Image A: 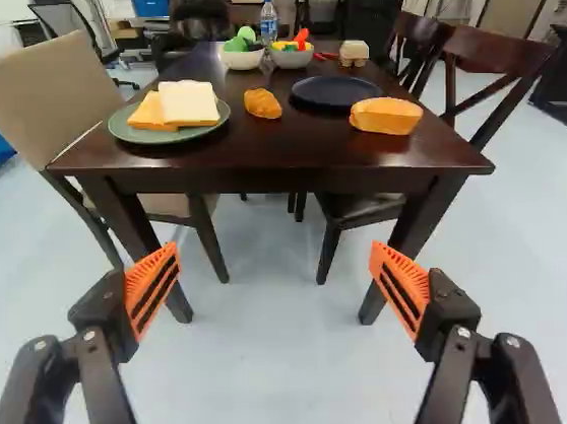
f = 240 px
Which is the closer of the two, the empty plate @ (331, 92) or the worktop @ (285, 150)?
worktop
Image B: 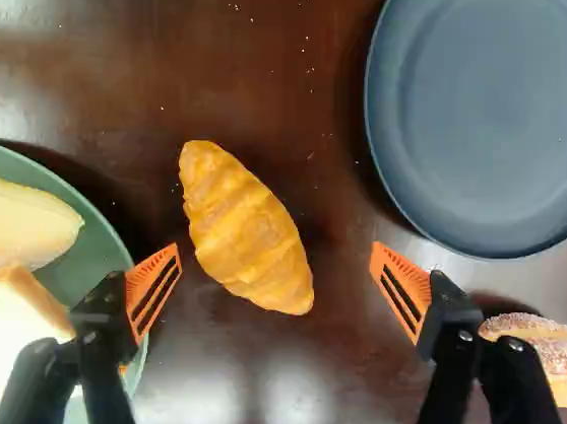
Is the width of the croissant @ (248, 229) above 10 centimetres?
No
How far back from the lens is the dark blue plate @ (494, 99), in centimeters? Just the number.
18.8
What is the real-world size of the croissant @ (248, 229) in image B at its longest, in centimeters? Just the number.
12.0
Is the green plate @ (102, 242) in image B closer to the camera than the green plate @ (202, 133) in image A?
Yes
